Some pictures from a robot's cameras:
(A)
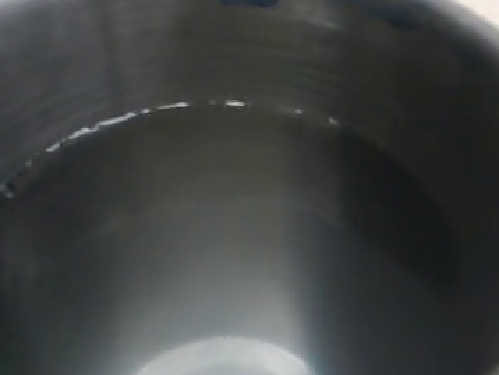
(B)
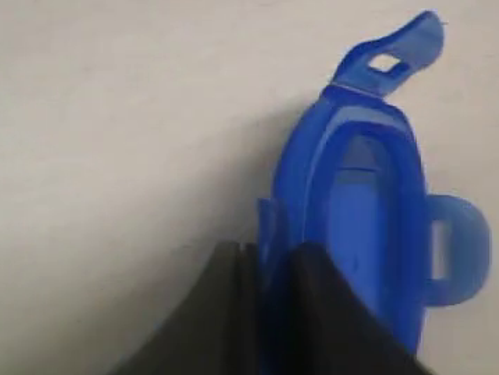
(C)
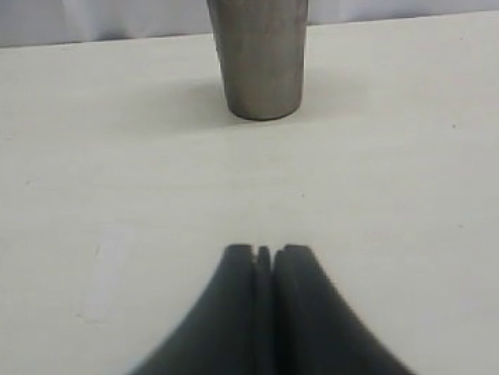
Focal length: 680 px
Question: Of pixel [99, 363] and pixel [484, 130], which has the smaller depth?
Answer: pixel [99, 363]

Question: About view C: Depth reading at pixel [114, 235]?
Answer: 424 mm

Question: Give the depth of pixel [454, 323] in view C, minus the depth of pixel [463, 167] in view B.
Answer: 134 mm

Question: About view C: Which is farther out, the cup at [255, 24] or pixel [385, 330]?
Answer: the cup at [255, 24]

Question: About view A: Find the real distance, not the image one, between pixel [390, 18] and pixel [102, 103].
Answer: 51 mm

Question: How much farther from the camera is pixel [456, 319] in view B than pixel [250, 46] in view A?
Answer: 91 mm

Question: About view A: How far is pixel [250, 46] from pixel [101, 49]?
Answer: 25 mm

